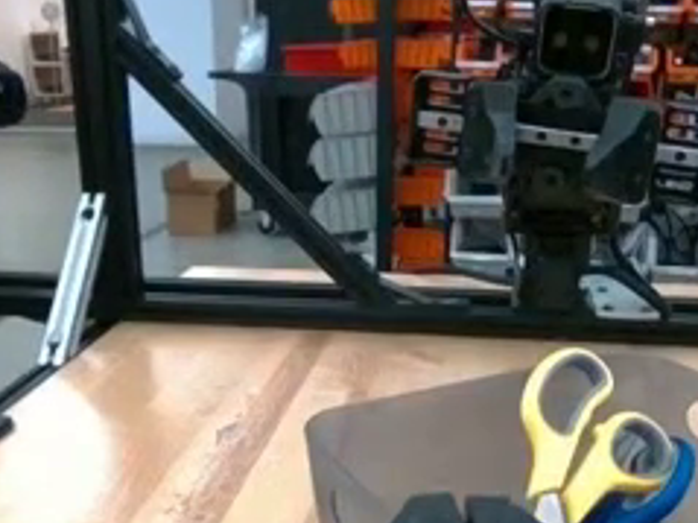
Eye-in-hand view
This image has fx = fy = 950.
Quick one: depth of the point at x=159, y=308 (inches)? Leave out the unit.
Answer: 31.3
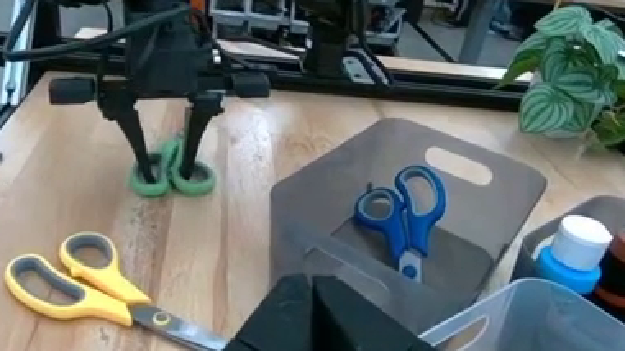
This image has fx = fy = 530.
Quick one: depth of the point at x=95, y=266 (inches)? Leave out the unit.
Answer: 14.3
